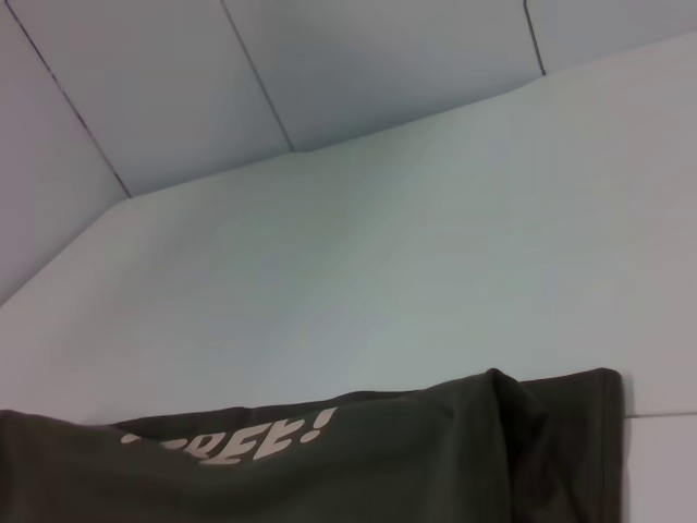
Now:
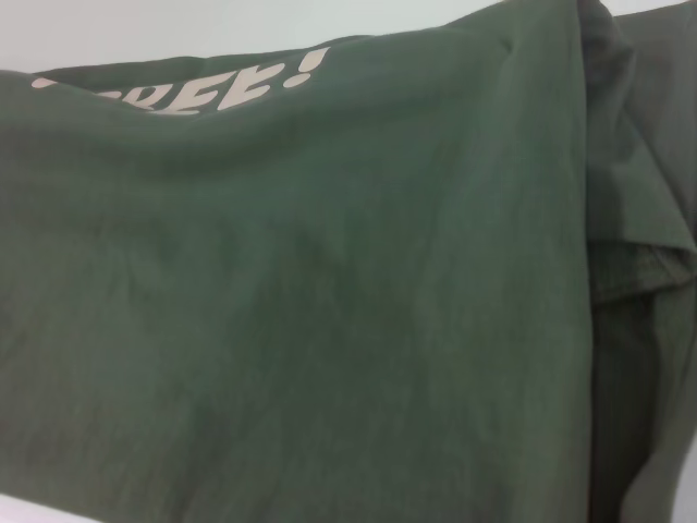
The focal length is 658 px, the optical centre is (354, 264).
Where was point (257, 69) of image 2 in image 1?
[286, 422]
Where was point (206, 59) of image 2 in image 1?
[252, 409]
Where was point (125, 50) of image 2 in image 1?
[195, 401]
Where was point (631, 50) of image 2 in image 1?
[546, 415]
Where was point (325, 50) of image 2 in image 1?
[333, 410]
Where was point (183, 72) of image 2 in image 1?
[235, 421]
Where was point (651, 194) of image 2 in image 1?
out of view
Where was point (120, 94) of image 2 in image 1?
[186, 441]
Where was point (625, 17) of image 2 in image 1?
[552, 382]
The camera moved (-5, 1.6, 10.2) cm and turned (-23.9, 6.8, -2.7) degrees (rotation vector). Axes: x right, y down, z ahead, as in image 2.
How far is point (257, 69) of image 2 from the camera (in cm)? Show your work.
Match in image 1: (286, 422)
Lens distortion: small
With the camera's turn undone = (286, 422) rotated by (23.9, -6.8, 2.7) degrees = (205, 138)
Shift in y = 138 - 69 = 69 px
Pixels from centre = 138 - 264 = -126 px
Depth = (focal length * move down - pixels from centre * move ahead) / shift = (658 * 1.6 - (-126) * 10.2) / 69 = (1052.8 - (-1285.2)) / 69 = 2338 / 69 = 33.9 cm
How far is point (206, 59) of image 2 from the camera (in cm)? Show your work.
Match in image 1: (252, 409)
Lens distortion: small
With the camera's turn undone = (252, 409) rotated by (23.9, -6.8, 2.7) degrees = (169, 123)
Shift in y = 123 - 59 = 64 px
Pixels from centre = 123 - 264 = -141 px
Depth = (focal length * move down - pixels from centre * move ahead) / shift = (658 * 1.6 - (-141) * 10.2) / 64 = (1052.8 - (-1438.2)) / 64 = 2491 / 64 = 38.9 cm
